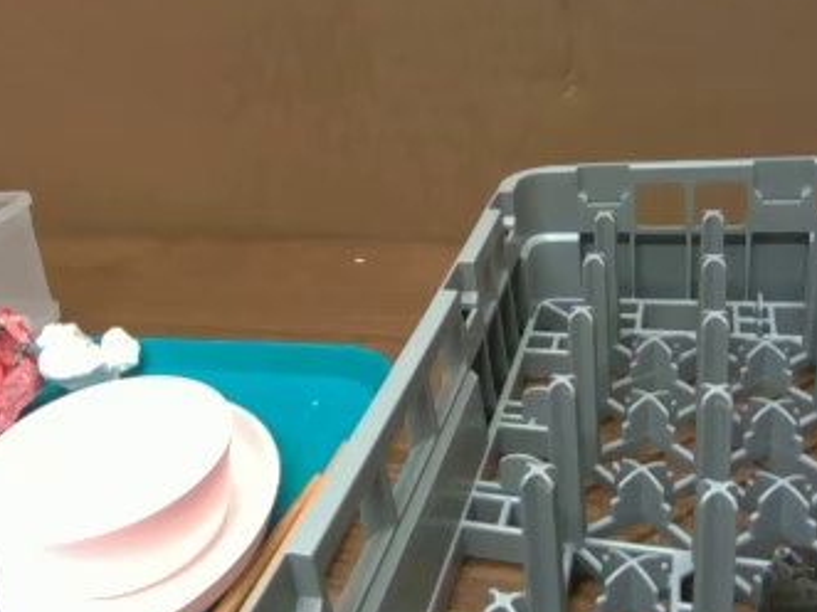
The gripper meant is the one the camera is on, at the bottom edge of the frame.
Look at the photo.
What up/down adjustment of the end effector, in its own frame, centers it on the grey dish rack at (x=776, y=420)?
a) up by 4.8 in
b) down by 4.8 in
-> b)
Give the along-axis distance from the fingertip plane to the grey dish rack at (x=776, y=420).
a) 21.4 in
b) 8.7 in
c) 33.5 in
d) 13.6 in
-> b)
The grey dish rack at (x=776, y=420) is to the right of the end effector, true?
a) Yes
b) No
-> a)
